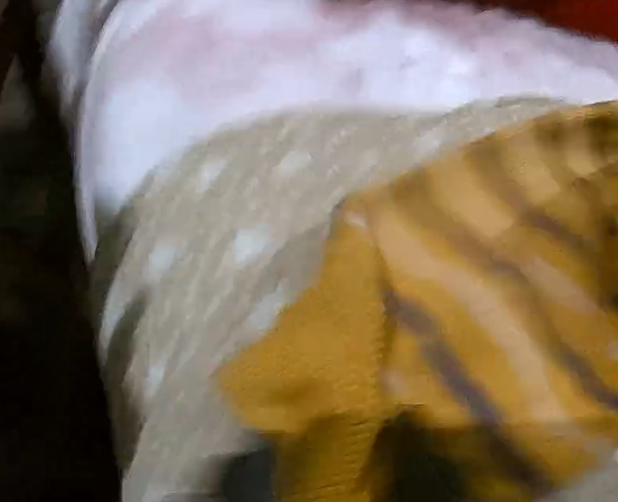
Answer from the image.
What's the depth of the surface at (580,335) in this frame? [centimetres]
Approximately 14.4 cm
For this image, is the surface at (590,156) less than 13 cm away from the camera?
No
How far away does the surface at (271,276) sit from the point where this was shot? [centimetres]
Approximately 14.8 cm
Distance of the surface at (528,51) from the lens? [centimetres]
Approximately 27.9 cm
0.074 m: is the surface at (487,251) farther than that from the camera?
Yes
